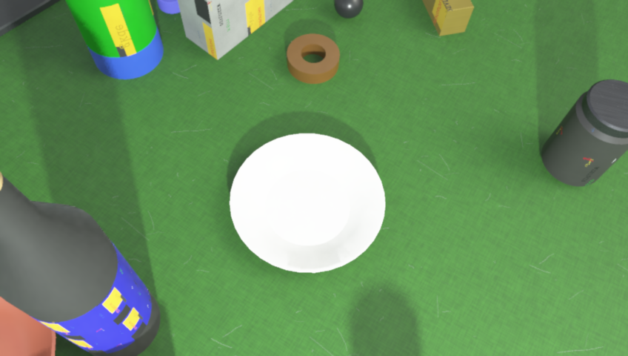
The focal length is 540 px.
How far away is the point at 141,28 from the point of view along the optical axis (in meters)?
0.630

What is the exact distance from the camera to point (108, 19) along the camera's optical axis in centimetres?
59.4

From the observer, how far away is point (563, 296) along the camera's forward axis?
0.562 m

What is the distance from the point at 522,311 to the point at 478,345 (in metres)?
0.062

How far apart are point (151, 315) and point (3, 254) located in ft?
0.658

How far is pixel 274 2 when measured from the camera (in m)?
0.723

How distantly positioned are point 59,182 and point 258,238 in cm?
23.8

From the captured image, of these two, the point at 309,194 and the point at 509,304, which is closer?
the point at 509,304

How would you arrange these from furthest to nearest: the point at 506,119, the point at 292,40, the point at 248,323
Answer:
1. the point at 292,40
2. the point at 506,119
3. the point at 248,323

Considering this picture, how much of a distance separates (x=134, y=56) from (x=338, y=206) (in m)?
0.307

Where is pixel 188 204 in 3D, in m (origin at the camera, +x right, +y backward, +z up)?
(-0.139, -0.599, -0.029)

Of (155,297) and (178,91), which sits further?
(178,91)

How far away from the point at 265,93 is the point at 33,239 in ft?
1.296

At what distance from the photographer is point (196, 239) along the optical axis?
1.900 ft

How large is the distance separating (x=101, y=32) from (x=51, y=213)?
335 mm

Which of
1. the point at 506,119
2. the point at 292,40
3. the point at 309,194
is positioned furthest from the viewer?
the point at 292,40

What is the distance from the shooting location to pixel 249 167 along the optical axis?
1.973 feet

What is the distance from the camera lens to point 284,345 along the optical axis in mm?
528

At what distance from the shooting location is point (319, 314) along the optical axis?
544 mm

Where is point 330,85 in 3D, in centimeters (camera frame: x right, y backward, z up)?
(2.1, -68.7, 11.7)

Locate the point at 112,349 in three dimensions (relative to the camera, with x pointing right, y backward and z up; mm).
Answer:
(-177, -474, -151)

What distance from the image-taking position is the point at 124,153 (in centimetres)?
62.7
